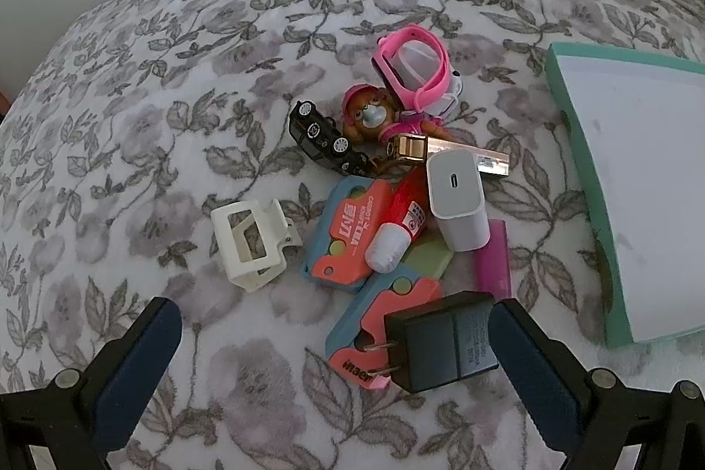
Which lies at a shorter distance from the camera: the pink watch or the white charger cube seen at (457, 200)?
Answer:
The white charger cube
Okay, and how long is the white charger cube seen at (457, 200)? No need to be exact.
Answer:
6 cm
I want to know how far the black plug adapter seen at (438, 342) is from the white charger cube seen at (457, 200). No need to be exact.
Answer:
7 cm
